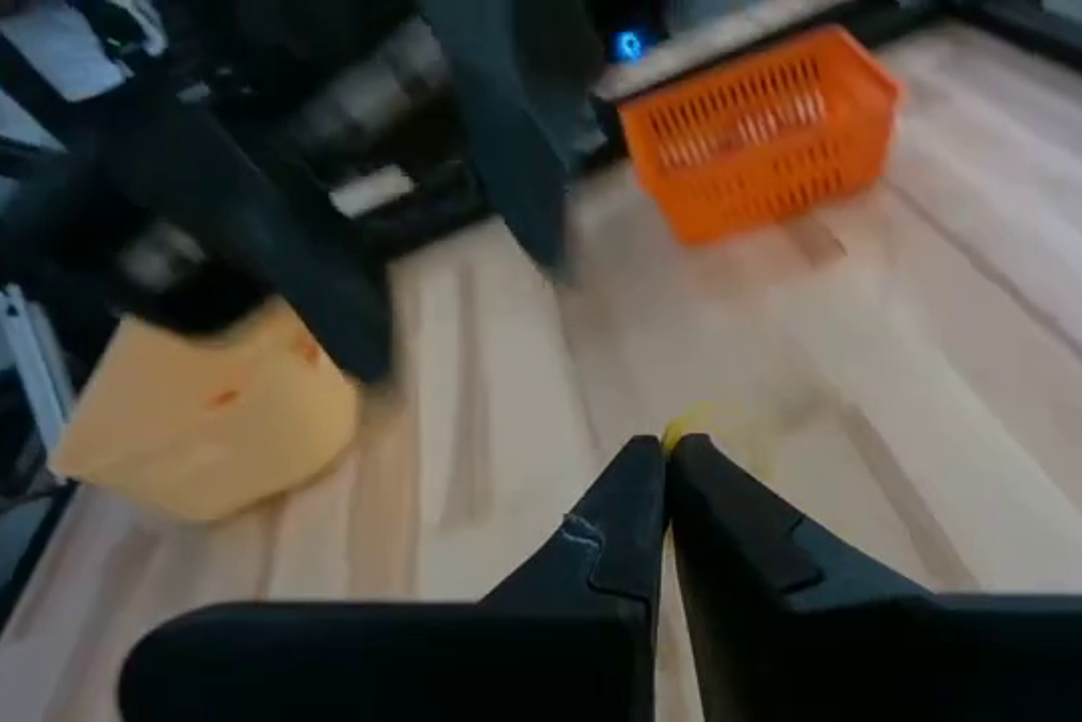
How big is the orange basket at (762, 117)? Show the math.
Real size ≈ 14.9 cm
Edge pixels: (642, 183), (897, 87)
Size in pixels = √((897 - 642)² + (183 - 87)²) = 272 px
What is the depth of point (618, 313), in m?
0.390
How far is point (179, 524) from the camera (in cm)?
39.3
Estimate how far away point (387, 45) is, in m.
0.158
